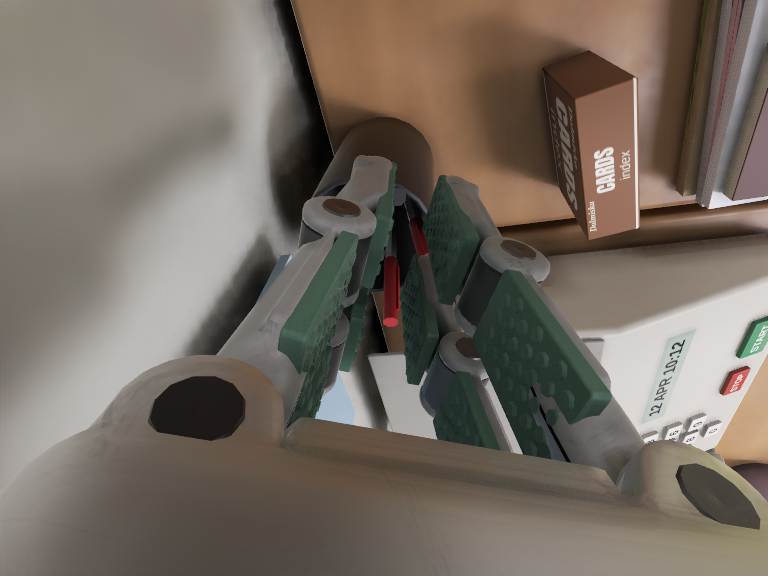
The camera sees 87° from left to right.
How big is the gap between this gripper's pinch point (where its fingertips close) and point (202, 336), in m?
0.101

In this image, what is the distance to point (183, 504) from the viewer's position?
0.029 m

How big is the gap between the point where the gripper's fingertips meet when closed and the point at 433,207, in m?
0.020

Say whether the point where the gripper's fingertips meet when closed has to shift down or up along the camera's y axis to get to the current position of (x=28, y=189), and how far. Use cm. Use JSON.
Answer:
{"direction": "up", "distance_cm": 1.8}

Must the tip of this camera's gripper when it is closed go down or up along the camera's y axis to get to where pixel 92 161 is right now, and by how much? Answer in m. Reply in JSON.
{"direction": "up", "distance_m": 0.032}

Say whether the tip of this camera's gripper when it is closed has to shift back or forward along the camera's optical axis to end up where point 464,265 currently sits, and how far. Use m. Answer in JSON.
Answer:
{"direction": "back", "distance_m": 0.032}

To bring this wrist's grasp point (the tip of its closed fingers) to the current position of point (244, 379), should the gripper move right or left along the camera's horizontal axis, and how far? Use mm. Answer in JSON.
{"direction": "left", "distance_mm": 19}

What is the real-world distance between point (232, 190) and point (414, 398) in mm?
218

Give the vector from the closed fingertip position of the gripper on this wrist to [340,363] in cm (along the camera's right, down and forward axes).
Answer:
(-1.7, 3.0, -1.4)

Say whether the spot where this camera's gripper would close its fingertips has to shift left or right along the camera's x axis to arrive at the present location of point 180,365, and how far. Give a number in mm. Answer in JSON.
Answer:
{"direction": "left", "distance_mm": 26}

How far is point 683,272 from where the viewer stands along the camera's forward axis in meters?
0.307

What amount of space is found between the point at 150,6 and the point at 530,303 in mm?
192

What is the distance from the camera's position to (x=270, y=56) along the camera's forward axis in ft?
0.898

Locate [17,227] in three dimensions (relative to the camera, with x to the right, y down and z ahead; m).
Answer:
(-0.097, -0.016, 0.107)

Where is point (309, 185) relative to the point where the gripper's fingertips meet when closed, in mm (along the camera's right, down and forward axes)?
(-64, -73, 195)

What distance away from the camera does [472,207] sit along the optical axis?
108 mm

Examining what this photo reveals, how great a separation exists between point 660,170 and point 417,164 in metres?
0.195

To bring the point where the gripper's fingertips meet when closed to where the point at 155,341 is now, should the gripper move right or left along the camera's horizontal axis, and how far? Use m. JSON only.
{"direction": "left", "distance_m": 0.089}

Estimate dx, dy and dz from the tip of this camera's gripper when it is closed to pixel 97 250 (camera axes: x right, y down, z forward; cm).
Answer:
(-9.7, -0.3, 0.1)

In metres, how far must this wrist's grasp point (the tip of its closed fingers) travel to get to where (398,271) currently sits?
0.125
